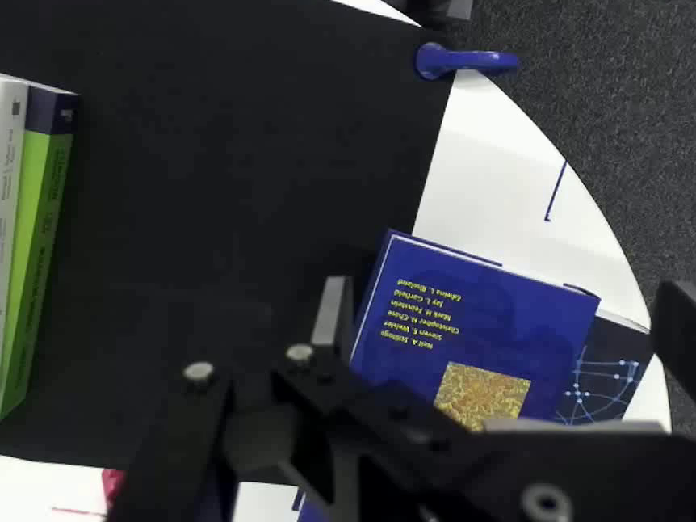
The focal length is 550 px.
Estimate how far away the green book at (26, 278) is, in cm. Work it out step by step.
True span: about 25.1 cm
Opposite edges: (7, 416), (54, 91)
Span in the image = sqrt((54 - 7)^2 + (416 - 91)^2) = 328 px
Depth = focal length * true span / span in the image = 550 * 25.1 / 328 = 42.1 cm
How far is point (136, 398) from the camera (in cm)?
47.4
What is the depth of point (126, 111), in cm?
42.6
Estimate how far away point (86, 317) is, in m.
0.452
